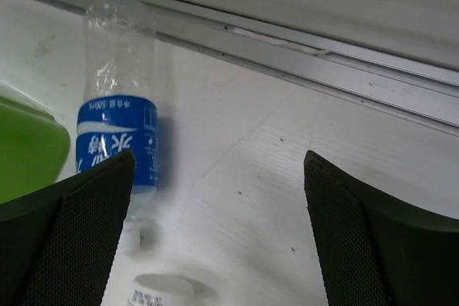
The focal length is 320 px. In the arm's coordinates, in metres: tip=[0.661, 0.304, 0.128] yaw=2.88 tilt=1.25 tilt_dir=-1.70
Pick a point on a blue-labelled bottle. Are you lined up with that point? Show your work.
Blue-labelled bottle: at (118, 109)
Going straight down, the gripper lands at: (271, 187)
Offset right in the image ≈ -0.093 m
Offset up in the image ≈ 0.049 m
Image right, in the arm's axes = (cos(yaw), sin(yaw)) = (cos(2.88), sin(2.88)) = (-0.966, 0.259)
Image up, in the arm's axes = (-sin(yaw), cos(yaw)) = (-0.259, -0.966)
Move = offset right × image right + offset up × image up = -0.093 × (-0.966, 0.259) + 0.049 × (-0.259, -0.966) = (0.077, -0.071) m
Target = tip + move = (0.661, 0.304) + (0.077, -0.071) = (0.738, 0.233) m
Length of the move = √(0.077² + (-0.071)²) = 0.105 m
Lined up (within 0.02 m)? 0.105 ≥ 0.02, so no
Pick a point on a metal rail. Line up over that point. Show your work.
Metal rail: at (297, 52)
Going straight down, the gripper lands at: (271, 187)
Offset right in the image ≈ 0.026 m
Offset up in the image ≈ 0.113 m
Image right, in the arm's axes = (cos(yaw), sin(yaw)) = (cos(2.88), sin(2.88)) = (-0.966, 0.259)
Image up, in the arm's axes = (-sin(yaw), cos(yaw)) = (-0.259, -0.966)
Move = offset right × image right + offset up × image up = 0.026 × (-0.966, 0.259) + 0.113 × (-0.259, -0.966) = (-0.054, -0.102) m
Target = tip + move = (0.661, 0.304) + (-0.054, -0.102) = (0.607, 0.202) m
Length of the move = √((-0.054)² + (-0.102)²) = 0.115 m
Lined up to begin with (within 0.02 m)? 0.115 ≥ 0.02, so no
